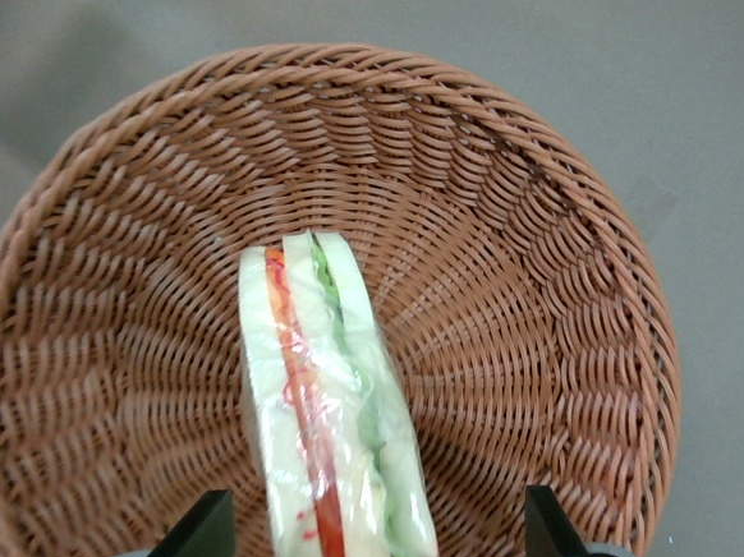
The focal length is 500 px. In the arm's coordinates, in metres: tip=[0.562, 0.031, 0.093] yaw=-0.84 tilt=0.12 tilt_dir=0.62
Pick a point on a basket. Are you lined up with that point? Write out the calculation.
Basket: at (537, 270)
Going straight down, the gripper lands at: (376, 472)
Error right in the image ≈ 0.074 m
Error up in the image ≈ 0.069 m
Image right, in the arm's axes = (cos(yaw), sin(yaw)) = (cos(-0.84), sin(-0.84)) = (0.667, -0.745)
Image up, in the arm's axes = (-sin(yaw), cos(yaw)) = (0.745, 0.667)
Move = error right × image right + error up × image up = 0.074 × (0.667, -0.745) + 0.069 × (0.745, 0.667) = (0.101, -0.009) m
Target = tip + move = (0.562, 0.031) + (0.101, -0.009) = (0.663, 0.022) m
Distance to move = √(0.101² + (-0.009)²) = 0.101 m
Lined up (within 0.02 m)? 0.101 ≥ 0.02, so no
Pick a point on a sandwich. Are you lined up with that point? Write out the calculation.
Sandwich: at (335, 441)
Going straight down, the gripper lands at: (376, 472)
Error right in the image ≈ -0.012 m
Error up in the image ≈ 0.014 m
Image right, in the arm's axes = (cos(yaw), sin(yaw)) = (cos(-0.84), sin(-0.84)) = (0.667, -0.745)
Image up, in the arm's axes = (-sin(yaw), cos(yaw)) = (0.745, 0.667)
Move = error right × image right + error up × image up = -0.012 × (0.667, -0.745) + 0.014 × (0.745, 0.667) = (0.002, 0.018) m
Target = tip + move = (0.562, 0.031) + (0.002, 0.018) = (0.564, 0.049) m
Distance to move = √(0.002² + 0.018²) = 0.018 m
Lined up (within 0.02 m)? 0.018 < 0.02, so yes
